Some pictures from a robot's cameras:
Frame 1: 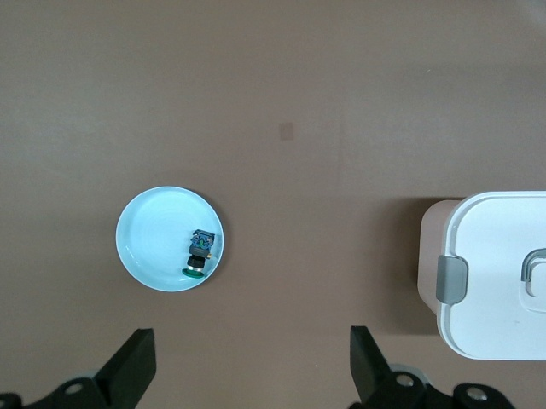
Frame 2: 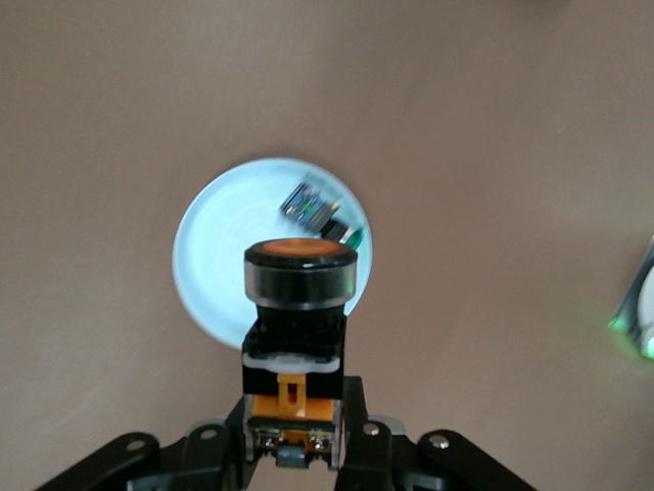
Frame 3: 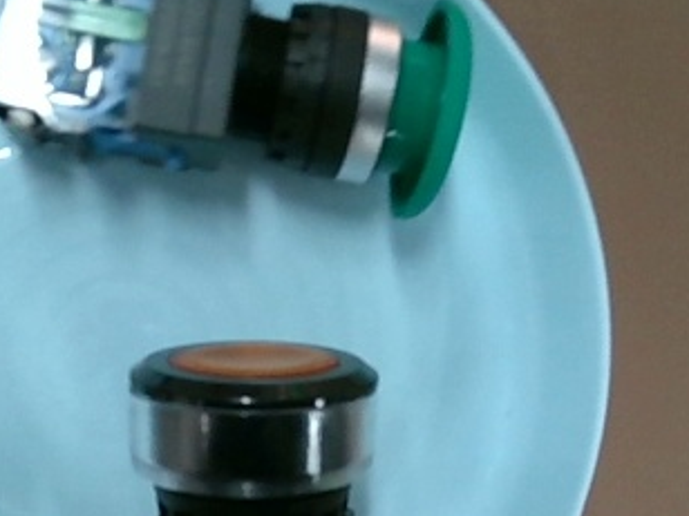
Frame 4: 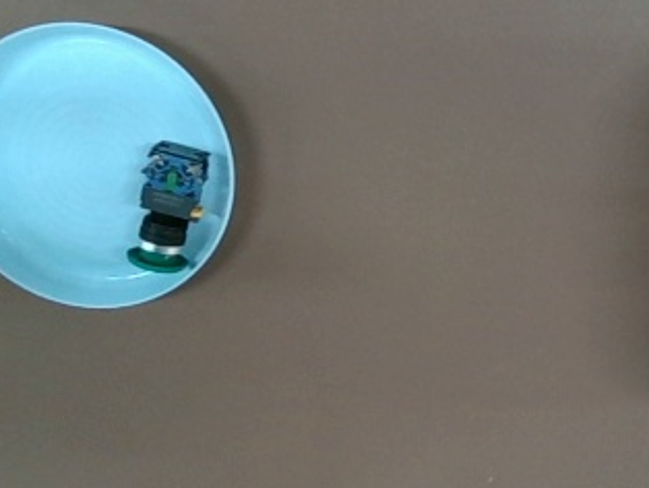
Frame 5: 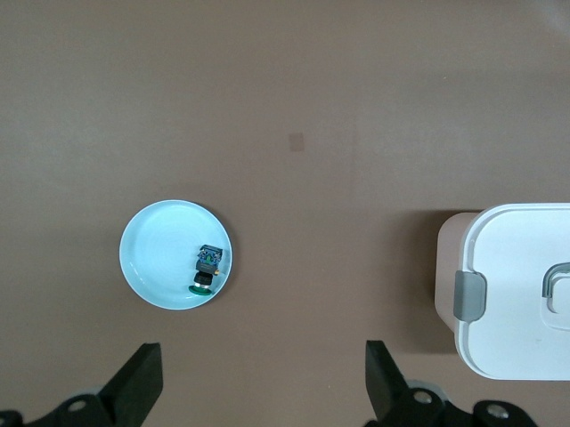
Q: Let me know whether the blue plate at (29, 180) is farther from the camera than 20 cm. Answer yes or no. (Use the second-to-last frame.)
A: Yes
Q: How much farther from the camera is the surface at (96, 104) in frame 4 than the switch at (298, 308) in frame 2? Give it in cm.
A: 40.3 cm
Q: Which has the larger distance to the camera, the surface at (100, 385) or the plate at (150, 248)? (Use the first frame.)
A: The plate at (150, 248)
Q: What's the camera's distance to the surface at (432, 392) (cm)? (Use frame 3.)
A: About 17.6 cm
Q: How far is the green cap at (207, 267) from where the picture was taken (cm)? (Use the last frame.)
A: About 55.5 cm
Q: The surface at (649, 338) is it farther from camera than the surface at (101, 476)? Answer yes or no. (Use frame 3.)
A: Yes
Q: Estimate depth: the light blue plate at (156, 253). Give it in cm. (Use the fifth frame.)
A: About 57.7 cm
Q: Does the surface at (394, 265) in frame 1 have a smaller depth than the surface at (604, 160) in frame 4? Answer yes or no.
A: No
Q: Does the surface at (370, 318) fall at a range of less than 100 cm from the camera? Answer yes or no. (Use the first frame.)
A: Yes
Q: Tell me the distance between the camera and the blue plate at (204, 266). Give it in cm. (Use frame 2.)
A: About 36.9 cm
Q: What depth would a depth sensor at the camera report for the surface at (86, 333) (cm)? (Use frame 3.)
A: About 16.1 cm
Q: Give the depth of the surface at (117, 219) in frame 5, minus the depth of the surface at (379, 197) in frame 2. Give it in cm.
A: 17.2 cm
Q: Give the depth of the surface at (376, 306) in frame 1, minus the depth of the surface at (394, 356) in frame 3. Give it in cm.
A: 42.3 cm
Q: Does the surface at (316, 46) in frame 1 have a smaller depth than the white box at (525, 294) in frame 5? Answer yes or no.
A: No
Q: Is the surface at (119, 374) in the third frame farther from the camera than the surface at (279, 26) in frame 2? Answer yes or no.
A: No
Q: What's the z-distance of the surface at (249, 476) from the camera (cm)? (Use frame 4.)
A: About 59.9 cm
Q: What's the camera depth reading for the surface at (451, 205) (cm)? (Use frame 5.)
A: About 57.8 cm
